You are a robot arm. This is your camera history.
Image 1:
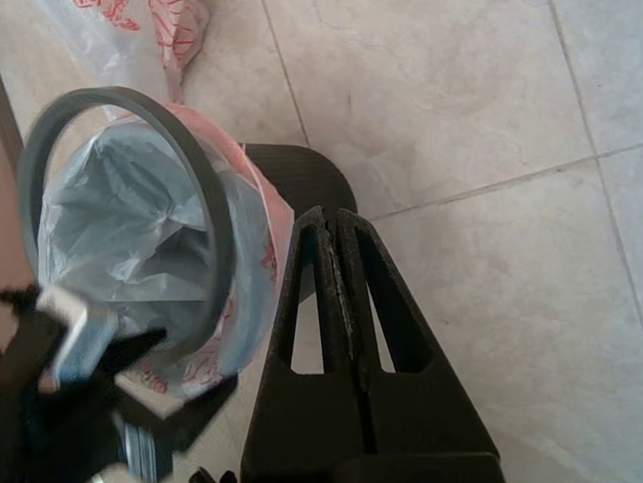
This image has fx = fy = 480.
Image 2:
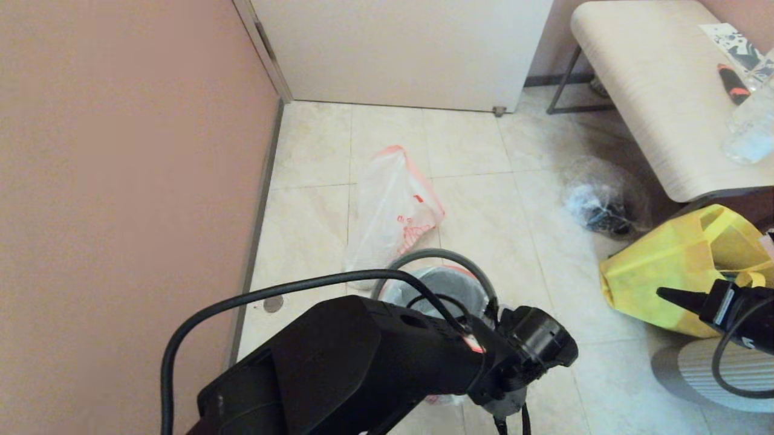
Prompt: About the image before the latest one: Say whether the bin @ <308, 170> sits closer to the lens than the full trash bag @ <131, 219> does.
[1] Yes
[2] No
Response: [2]

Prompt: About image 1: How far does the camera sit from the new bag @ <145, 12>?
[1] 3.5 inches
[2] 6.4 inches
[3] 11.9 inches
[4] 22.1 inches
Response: [4]

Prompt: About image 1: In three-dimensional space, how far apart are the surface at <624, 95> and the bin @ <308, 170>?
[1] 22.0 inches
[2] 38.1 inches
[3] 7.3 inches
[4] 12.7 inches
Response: [4]

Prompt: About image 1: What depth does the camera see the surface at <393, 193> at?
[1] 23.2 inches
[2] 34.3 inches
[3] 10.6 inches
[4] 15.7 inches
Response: [1]

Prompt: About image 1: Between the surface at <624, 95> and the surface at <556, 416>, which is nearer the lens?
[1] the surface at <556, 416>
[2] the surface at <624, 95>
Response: [2]

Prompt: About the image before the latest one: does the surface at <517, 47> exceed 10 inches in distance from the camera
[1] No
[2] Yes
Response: [2]

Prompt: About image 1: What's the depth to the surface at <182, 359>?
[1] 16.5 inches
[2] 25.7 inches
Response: [1]

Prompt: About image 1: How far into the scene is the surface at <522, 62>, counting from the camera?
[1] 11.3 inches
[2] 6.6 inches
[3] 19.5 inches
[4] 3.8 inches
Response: [3]

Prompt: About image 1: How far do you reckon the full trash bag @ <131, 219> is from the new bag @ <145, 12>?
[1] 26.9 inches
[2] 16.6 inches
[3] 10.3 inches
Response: [3]

